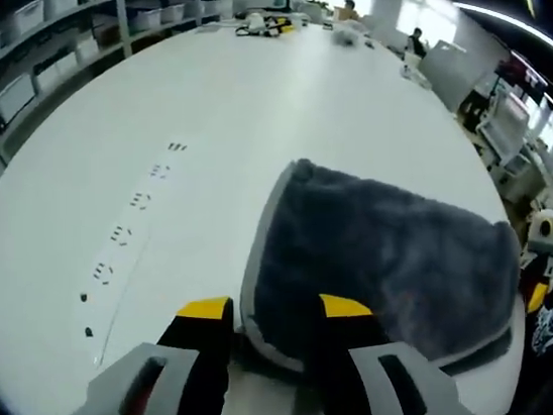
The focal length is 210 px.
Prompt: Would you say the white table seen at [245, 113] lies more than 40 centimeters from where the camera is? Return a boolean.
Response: False

